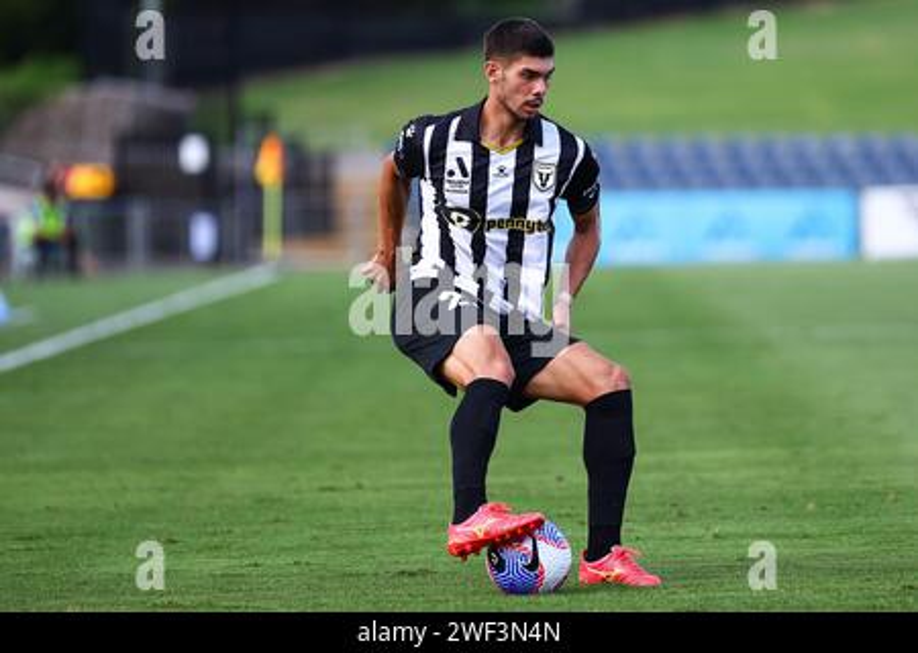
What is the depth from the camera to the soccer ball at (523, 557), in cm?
1942.2
